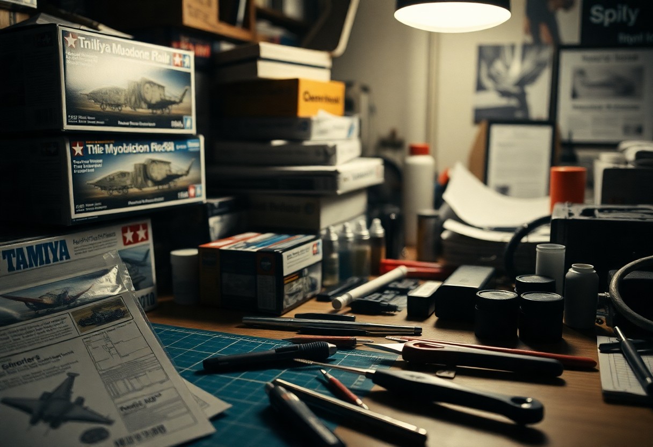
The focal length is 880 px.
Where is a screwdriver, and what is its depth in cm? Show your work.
Pixel: (447, 392)
Edge pixels: (295, 359), (543, 413)
Size in the image = √((543 - 295)² + (413 - 359)²) = 254 px
Physical size ≈ 17.6 cm
Distance from the camera = focal length · physical size / size in the image = 880 · 17.6 / 254 = 61.0 cm
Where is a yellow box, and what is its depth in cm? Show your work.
Pixel: (282, 98)
Edge pixels: (218, 99), (343, 96)
Size in the image = √((343 - 218)² + (99 - 96)²) = 125 px
Physical size ≈ 13.8 cm
Distance from the camera = focal length · physical size / size in the image = 880 · 13.8 / 125 = 97.2 cm
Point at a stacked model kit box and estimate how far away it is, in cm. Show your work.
Pixel: (269, 272)
Edge pixels: (201, 282), (321, 261)
Size in the image = √((321 - 201)² + (282 - 261)²) = 122 px
Physical size ≈ 11.1 cm
Distance from the camera = focal length · physical size / size in the image = 880 · 11.1 / 122 = 80.1 cm
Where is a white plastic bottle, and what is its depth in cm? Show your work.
Pixel: (417, 187)
Edge pixels: (410, 245), (422, 143)
Size in the image = √((422 - 410)² + (245 - 143)²) = 103 px
Physical size ≈ 12.9 cm
Distance from the camera = focal length · physical size / size in the image = 880 · 12.9 / 103 = 110.2 cm
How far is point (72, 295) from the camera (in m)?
0.684
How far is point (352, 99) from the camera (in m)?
1.214
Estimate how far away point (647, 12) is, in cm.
111.2
